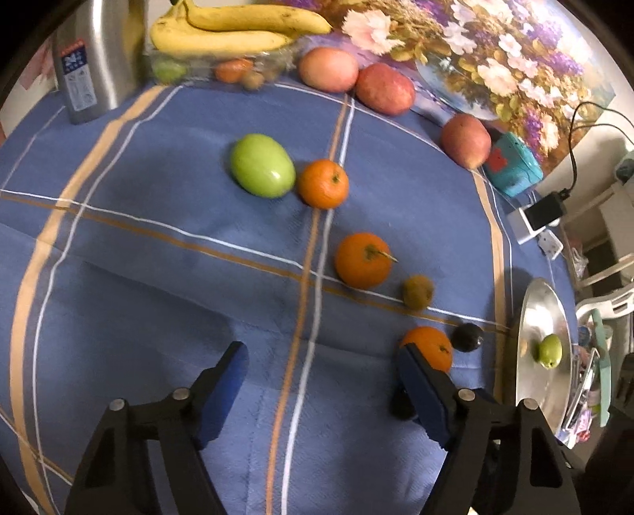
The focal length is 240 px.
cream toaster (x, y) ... Cream toaster not found
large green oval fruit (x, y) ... x=262, y=170
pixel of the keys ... Not in the image
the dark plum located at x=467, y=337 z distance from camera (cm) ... 17
